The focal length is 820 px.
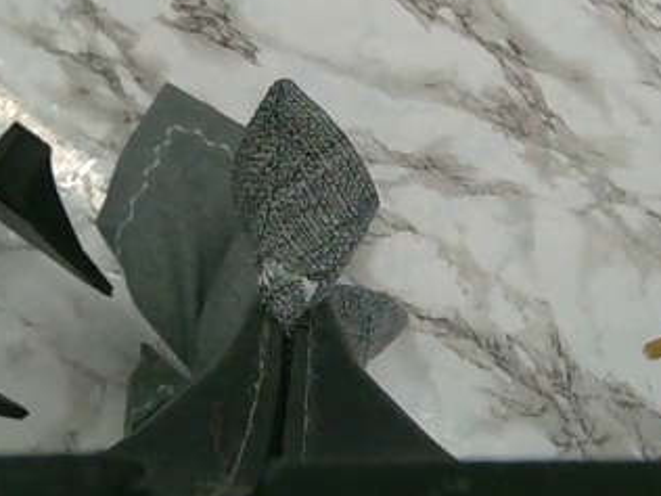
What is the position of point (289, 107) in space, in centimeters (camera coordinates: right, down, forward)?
(-0.7, -2.3, 13.4)

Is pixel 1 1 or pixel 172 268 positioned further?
pixel 1 1

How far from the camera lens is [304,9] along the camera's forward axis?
554 mm

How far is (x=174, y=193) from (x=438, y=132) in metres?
0.178

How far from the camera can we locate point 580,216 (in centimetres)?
54.6

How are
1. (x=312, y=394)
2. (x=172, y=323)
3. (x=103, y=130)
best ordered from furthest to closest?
(x=103, y=130), (x=172, y=323), (x=312, y=394)

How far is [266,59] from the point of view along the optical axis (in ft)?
1.781

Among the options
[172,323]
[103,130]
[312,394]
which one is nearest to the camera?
[312,394]

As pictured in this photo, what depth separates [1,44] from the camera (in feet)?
1.719

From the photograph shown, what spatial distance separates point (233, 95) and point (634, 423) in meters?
0.332

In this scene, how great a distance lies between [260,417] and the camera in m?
0.092

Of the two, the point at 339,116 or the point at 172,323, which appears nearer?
the point at 172,323

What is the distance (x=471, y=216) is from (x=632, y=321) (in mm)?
125

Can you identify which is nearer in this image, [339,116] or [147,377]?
[147,377]

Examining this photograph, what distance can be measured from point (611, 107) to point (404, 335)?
218 mm

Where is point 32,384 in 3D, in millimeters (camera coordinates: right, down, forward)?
(-175, 80, 486)

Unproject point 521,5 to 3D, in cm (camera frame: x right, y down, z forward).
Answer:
(13.6, -17.2, 57.4)

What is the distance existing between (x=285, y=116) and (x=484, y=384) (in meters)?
0.410

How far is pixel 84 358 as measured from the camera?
49.2 centimetres

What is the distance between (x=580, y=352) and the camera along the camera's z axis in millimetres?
528

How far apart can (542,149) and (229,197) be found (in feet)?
0.699

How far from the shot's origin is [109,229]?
0.495 m

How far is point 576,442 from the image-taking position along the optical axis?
1.692 ft
